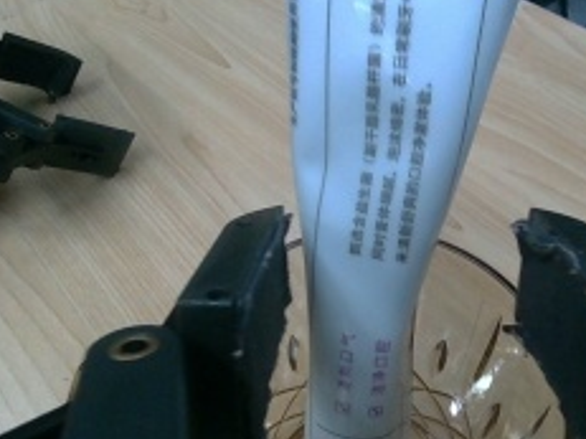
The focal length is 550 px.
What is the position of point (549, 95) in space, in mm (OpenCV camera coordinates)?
(148, -72, 305)

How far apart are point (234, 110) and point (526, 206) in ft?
0.544

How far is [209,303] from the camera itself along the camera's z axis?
7.3cm

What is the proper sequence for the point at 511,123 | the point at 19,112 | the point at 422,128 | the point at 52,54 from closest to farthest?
the point at 422,128
the point at 19,112
the point at 511,123
the point at 52,54

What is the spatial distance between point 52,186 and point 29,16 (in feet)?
0.564

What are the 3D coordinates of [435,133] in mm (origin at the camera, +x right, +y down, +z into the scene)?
(20, -12, 77)

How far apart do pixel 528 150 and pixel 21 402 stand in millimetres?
256

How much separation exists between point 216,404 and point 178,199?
0.208 meters

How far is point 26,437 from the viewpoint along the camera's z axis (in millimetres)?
64

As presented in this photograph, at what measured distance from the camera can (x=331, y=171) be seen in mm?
83

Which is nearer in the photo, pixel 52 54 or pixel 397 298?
pixel 397 298

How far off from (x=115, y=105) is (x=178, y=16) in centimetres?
9.4

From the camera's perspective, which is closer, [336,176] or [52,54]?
[336,176]

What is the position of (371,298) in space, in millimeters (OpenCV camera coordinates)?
(13, 12, 86)

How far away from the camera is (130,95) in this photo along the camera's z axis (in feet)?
1.088

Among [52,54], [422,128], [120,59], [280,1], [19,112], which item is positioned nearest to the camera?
[422,128]

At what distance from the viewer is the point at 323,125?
0.081m

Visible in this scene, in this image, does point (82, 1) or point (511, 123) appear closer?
point (511, 123)

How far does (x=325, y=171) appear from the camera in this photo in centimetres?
8.3

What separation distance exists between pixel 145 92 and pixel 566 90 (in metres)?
0.246

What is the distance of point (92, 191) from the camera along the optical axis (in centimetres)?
28.4

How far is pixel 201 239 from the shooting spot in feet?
0.849

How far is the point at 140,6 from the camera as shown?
39.5cm
